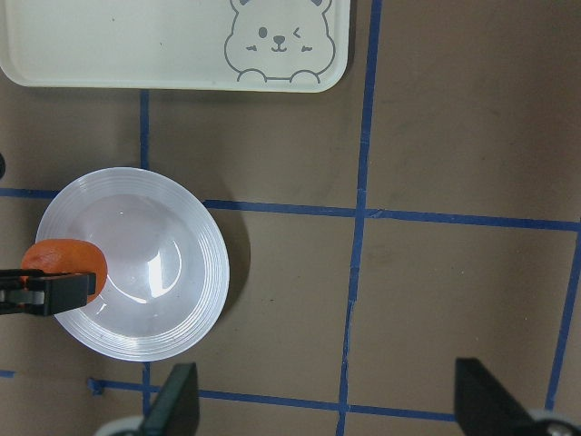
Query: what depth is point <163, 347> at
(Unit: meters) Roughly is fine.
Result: The depth is 0.49 m.
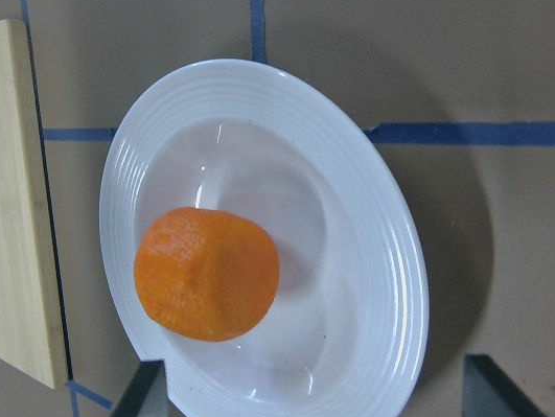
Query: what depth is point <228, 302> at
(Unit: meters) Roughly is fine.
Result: The depth is 0.24 m.
